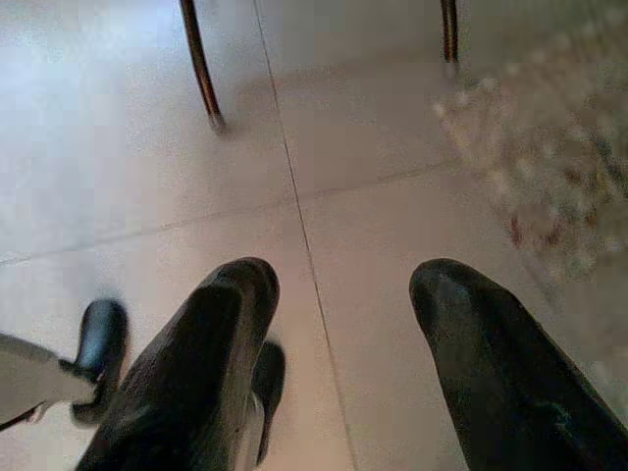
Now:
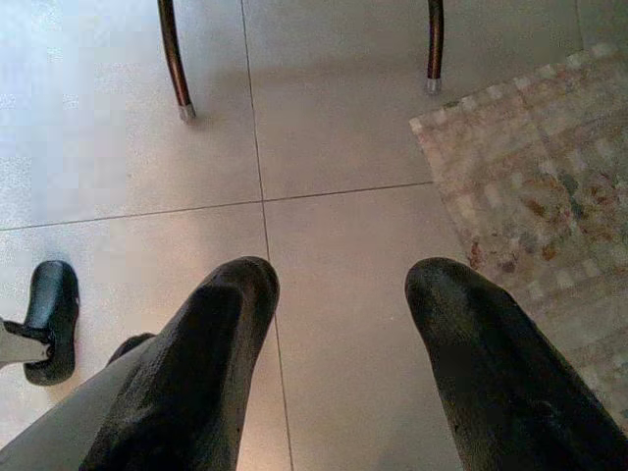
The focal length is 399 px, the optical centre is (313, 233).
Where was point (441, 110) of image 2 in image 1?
[462, 92]
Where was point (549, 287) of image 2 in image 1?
[597, 253]
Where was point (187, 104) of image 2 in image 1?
[216, 113]
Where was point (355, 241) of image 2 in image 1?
[393, 228]
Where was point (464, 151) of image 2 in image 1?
[491, 129]
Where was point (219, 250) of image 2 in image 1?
[260, 250]
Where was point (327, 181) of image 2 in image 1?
[358, 171]
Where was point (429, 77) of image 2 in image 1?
[447, 61]
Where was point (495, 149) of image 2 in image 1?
[521, 123]
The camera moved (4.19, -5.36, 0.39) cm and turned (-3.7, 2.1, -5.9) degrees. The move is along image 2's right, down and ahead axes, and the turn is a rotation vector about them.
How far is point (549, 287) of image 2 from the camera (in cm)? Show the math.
Same point in image 1: (597, 253)
Lens distortion: small
Corrected for the turn = (597, 253) rotated by (3.7, -2.1, 5.9) degrees = (573, 255)
Parallax in y = 255 - 287 = -32 px
Pixels from centre = 255 - 233 = 22 px
Depth = (focal length * move down - pixels from centre * move ahead) / parallax = (399 * (-5.36) - 22 * 0.39) / (-32) = (-2138.64 - 8.58) / (-32) = -2147.22 / (-32) = 67.1 cm
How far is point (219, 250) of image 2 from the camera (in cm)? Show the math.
Same point in image 1: (260, 250)
Lens distortion: small
Corrected for the turn = (260, 250) rotated by (3.7, -2.1, 5.9) degrees = (245, 218)
Parallax in y = 218 - 250 = -32 px
Pixels from centre = 218 - 233 = -15 px
Depth = (focal length * move down - pixels from centre * move ahead) / parallax = (399 * (-5.36) - (-15) * 0.39) / (-32) = (-2138.64 - (-5.85)) / (-32) = -2132.79 / (-32) = 66.6 cm
